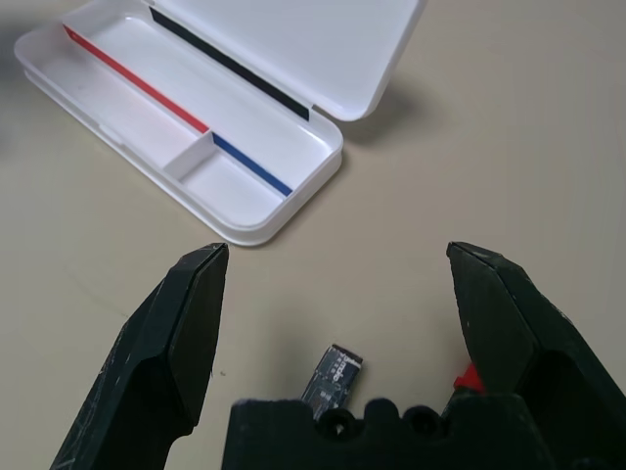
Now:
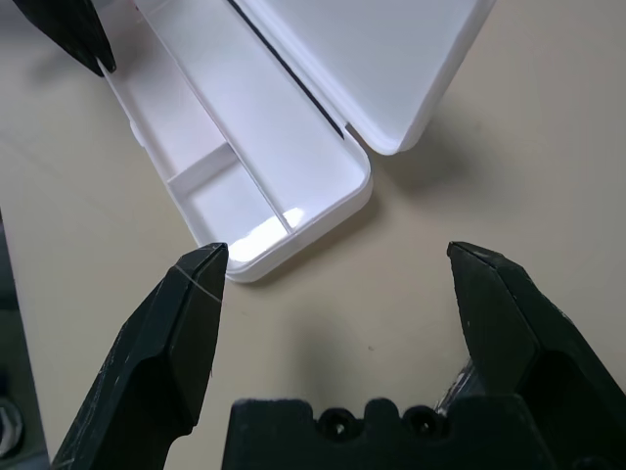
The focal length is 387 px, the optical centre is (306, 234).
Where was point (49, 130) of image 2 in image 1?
out of view
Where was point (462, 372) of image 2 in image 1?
hidden
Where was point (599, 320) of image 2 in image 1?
[396, 337]
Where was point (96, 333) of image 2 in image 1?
out of view
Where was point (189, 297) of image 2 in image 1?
on the gripper
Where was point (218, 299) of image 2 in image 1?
on the gripper
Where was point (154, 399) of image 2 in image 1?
on the gripper
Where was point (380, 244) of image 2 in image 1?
hidden
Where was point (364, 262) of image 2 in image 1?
hidden
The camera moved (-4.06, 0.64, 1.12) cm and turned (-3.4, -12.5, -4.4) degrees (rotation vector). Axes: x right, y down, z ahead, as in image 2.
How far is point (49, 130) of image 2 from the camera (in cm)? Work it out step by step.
Match in image 1: out of view, so can't triangulate
Depth: about 21.9 cm
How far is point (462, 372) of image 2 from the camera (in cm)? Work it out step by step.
Match in image 1: hidden, so can't triangulate
Depth: about 14.4 cm
